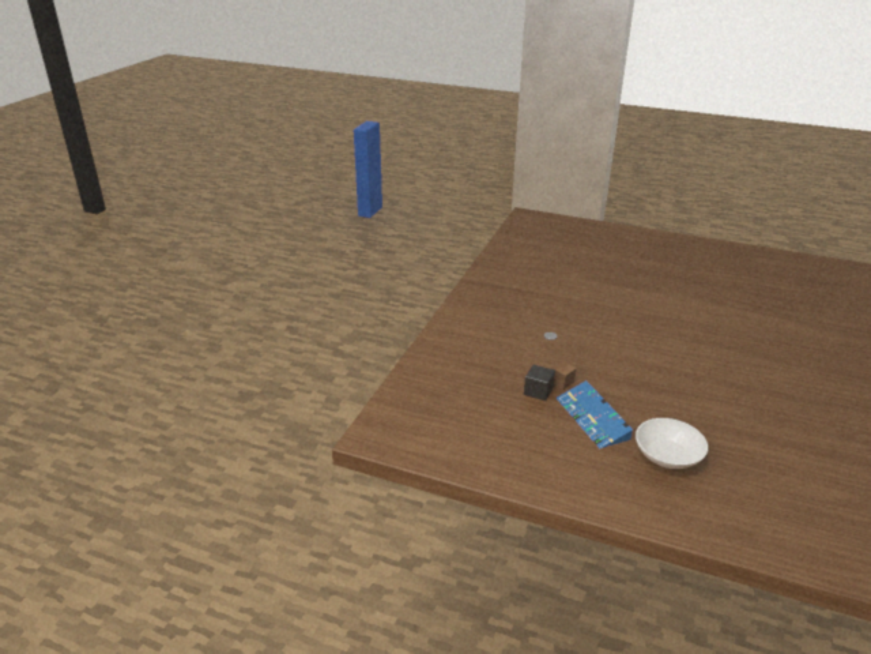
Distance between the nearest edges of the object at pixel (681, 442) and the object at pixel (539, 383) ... 14.2 cm
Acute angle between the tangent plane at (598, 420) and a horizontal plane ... 21 deg
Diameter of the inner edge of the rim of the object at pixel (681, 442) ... 8.6 cm
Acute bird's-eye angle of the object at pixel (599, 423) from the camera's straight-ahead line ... 22 deg
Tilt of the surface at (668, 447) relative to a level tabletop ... 1 deg
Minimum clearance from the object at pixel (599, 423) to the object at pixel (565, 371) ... 1.3 cm
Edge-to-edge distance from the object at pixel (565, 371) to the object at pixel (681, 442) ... 14.1 cm
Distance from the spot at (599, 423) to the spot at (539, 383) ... 10.1 cm
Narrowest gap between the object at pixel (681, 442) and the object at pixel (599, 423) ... 1.2 cm
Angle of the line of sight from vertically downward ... 57 deg
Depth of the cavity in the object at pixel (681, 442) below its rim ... 2.2 cm
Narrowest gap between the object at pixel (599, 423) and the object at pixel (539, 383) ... 1.1 cm
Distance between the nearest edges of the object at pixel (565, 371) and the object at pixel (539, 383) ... 0.9 cm
